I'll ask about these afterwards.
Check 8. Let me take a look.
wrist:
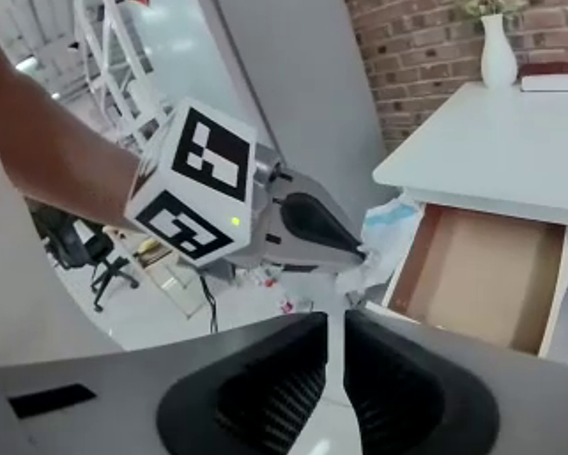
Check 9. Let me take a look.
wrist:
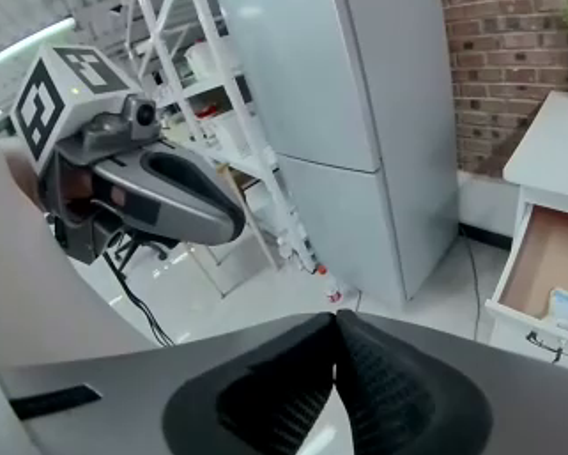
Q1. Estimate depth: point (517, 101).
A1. around 68.3 cm

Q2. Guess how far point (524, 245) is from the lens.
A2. around 47.4 cm

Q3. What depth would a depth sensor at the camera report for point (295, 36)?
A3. around 58.7 cm

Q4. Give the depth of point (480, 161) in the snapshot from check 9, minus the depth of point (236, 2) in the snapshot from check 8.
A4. 43.0 cm

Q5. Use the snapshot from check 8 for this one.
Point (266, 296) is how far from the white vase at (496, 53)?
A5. around 148.4 cm

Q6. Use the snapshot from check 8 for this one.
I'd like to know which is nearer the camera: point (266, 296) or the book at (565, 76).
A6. the book at (565, 76)

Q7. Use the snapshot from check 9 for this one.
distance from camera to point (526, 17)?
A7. around 47.5 cm

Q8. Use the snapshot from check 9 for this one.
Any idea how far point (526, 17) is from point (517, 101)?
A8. around 31.7 cm

